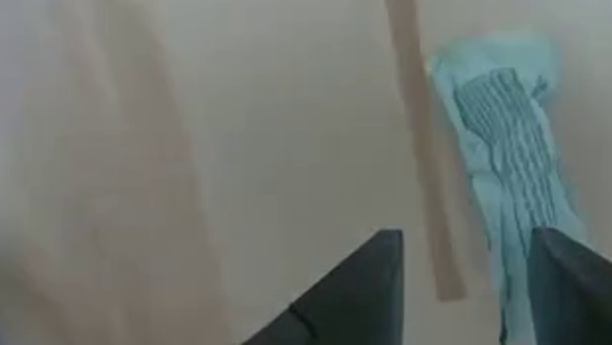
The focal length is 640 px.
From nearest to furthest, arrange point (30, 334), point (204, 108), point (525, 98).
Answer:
point (525, 98), point (204, 108), point (30, 334)

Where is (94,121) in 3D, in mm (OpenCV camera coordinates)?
(-43, -11, 140)

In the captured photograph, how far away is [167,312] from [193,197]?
0.089ft

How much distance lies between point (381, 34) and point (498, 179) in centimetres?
3.5

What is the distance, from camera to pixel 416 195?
0.421 ft

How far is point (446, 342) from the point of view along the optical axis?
0.14 m

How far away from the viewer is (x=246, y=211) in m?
0.14

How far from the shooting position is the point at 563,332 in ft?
0.28

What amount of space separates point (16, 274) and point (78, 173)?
0.094ft

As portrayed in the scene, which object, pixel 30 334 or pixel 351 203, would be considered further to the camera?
pixel 30 334

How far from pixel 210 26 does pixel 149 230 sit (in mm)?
45

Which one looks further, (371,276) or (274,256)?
(274,256)

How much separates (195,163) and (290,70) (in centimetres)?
2.8

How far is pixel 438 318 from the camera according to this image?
134 mm

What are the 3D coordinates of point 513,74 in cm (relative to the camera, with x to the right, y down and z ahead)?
(3.9, -1.8, 11.5)

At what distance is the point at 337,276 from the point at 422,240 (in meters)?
0.05

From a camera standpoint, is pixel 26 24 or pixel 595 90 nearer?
pixel 595 90

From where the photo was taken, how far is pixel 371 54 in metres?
0.12

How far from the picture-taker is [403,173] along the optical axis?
0.13 m

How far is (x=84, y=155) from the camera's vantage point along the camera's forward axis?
0.14 metres

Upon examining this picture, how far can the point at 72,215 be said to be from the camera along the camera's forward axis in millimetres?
147

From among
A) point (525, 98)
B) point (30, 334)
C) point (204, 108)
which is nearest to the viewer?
point (525, 98)

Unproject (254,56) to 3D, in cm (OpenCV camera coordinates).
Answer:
(-1.0, -2.3, 12.9)
